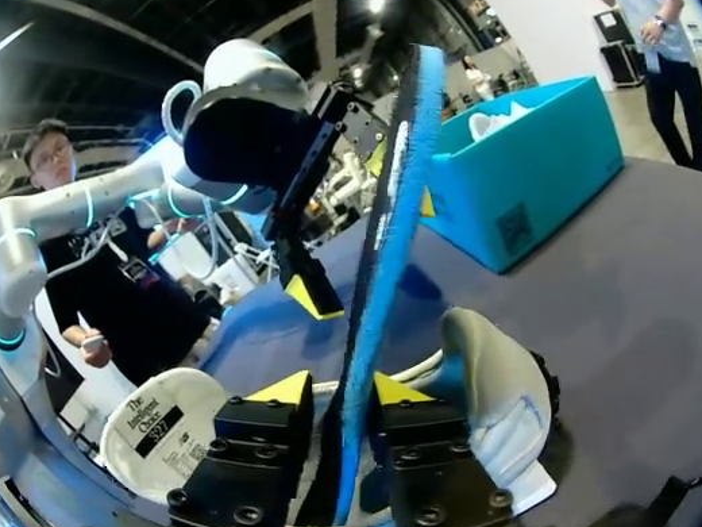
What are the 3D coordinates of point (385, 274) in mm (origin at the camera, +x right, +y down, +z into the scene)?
(8, 3, 69)

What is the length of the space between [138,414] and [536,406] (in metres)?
0.183

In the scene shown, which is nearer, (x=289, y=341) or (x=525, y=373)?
(x=525, y=373)

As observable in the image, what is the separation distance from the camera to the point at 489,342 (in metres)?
0.098

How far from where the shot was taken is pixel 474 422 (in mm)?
87

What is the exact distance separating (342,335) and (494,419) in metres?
0.307

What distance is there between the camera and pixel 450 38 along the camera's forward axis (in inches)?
190.58

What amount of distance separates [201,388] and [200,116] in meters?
0.159

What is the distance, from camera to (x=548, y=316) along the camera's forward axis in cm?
20.1

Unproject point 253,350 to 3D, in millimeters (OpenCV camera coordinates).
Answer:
(-189, 169, 512)

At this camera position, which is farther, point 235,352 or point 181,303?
point 181,303

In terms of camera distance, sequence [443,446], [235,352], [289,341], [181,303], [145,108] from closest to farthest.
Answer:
[443,446], [289,341], [235,352], [181,303], [145,108]

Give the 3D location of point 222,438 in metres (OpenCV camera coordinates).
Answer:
(-0.038, 0.052, 0.067)

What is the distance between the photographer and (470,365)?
0.310 feet

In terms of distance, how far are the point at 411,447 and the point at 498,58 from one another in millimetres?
6936

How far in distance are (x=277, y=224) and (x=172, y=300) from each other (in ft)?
2.502

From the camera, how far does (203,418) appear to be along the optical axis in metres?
0.121

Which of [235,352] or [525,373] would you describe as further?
[235,352]

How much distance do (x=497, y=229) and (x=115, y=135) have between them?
22.509 ft

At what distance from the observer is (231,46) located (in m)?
0.261

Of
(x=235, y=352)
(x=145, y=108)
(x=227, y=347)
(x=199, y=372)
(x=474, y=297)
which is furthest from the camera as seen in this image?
(x=145, y=108)

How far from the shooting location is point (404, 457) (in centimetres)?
6.2

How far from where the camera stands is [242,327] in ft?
2.217
